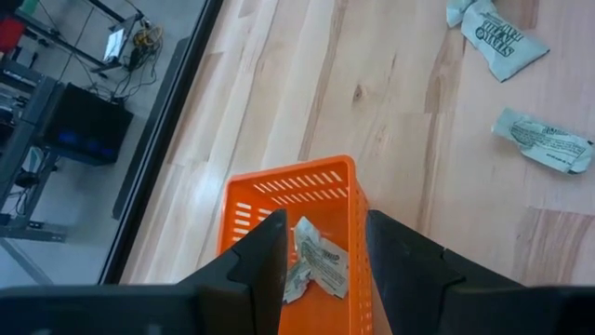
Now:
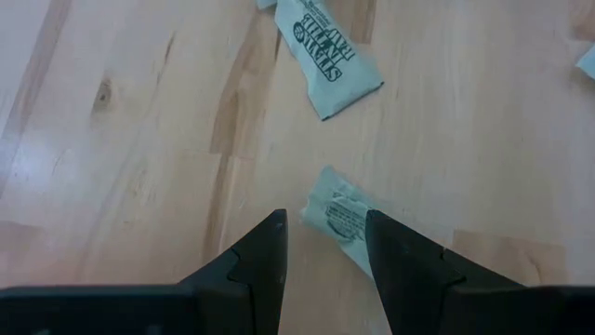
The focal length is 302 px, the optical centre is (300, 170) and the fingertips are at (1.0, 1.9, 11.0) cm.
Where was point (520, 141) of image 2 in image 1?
out of view
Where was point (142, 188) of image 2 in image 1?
[384, 136]
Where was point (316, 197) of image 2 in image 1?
[501, 123]
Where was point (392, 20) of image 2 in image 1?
[554, 8]
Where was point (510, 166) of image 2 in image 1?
out of view
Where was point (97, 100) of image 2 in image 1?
[354, 97]
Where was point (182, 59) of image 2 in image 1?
[402, 66]
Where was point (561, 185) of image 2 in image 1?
out of view
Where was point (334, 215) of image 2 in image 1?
[515, 132]
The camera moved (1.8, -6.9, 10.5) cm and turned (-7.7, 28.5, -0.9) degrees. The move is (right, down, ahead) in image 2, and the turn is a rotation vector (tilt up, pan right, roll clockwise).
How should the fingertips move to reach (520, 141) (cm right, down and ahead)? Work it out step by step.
Match in image 1: out of view, so can't triangulate
Depth ~ 12.8 cm
Right of the camera = (x - centre x) * depth / focal length = (520 - 300) * 12.8 / 302 = 9.3 cm
Down from the camera = (y - centre y) * depth / focal length = (141 - 170) * 12.8 / 302 = -1.2 cm
From the fingertips = (right, down, depth) - fingertips = (9.3, -1.2, 12.8) - (1.0, 1.9, 11.0) = (8.3, -3.1, 1.8) cm
Between the fingers? no
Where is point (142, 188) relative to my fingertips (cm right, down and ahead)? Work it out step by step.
Match in image 1: (384, 136)
Lens distortion: small
With the camera's turn undone = (384, 136) rotated by (7.7, -28.5, 0.9) degrees = (231, 94)
Shift in y = 94 - 188 = -94 px
Pixels from centre = 94 - 170 = -76 px
Depth = (focal length * move down - pixels from centre * move ahead) / shift = (302 * (-6.9) - (-76) * 10.5) / (-94) = (-2083.8 - (-798)) / (-94) = -1285.8 / (-94) = 13.7 cm
Right of the camera = (x - centre x) * depth / focal length = (142 - 300) * 13.7 / 302 = -7.2 cm
Down from the camera = (y - centre y) * depth / focal length = (188 - 170) * 13.7 / 302 = 0.8 cm
From the fingertips = (right, down, depth) - fingertips = (-7.2, 0.8, 13.7) - (1.0, 1.9, 11.0) = (-8.2, -1.1, 2.7) cm
Between the fingers? no
